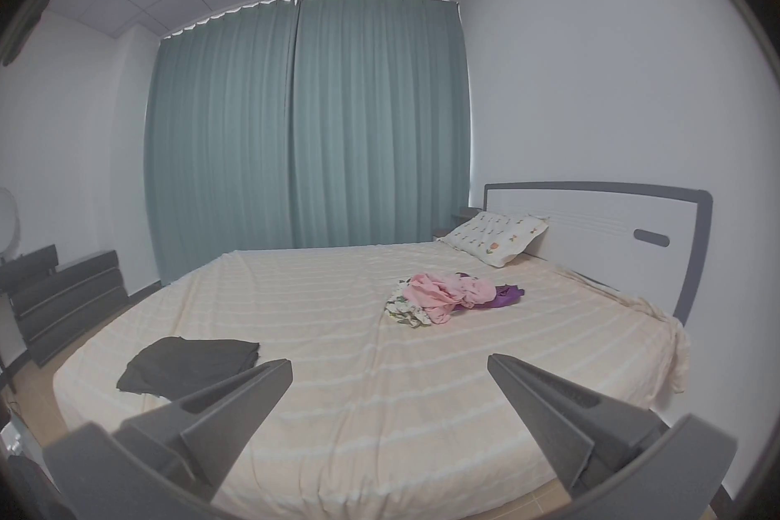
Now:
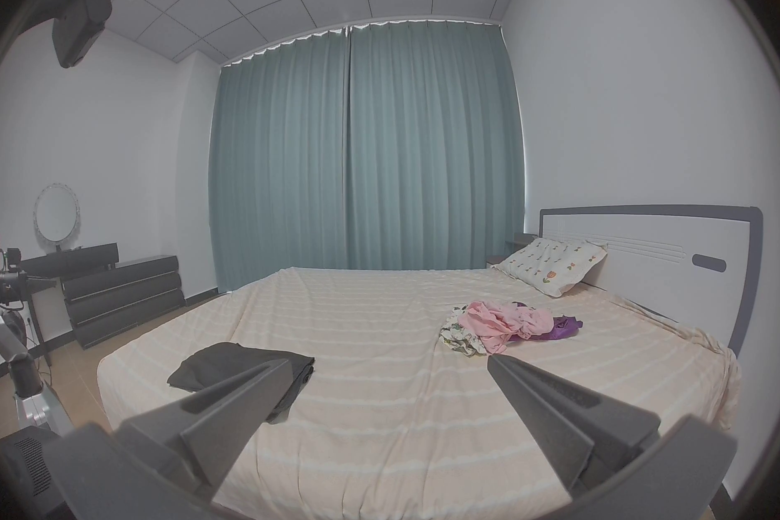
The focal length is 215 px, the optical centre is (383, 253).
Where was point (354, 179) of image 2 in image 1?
[297, 154]
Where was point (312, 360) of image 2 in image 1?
[257, 345]
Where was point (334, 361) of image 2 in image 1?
[280, 344]
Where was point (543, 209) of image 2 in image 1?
[487, 184]
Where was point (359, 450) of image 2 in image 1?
[309, 432]
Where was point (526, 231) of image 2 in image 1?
[470, 205]
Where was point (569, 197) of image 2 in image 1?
[512, 173]
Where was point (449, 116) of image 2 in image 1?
[397, 91]
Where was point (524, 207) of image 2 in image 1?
[470, 182]
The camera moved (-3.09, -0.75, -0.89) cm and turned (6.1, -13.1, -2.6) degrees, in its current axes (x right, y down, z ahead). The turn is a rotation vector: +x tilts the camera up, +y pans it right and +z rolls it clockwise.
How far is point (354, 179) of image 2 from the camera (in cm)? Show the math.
Same point in image 1: (297, 154)
Lens distortion: too large to triangulate
Depth by eye ≈ 183.6 cm
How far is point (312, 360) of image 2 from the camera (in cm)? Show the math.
Same point in image 1: (257, 345)
Lens distortion: too large to triangulate
Depth by eye ≈ 50.9 cm
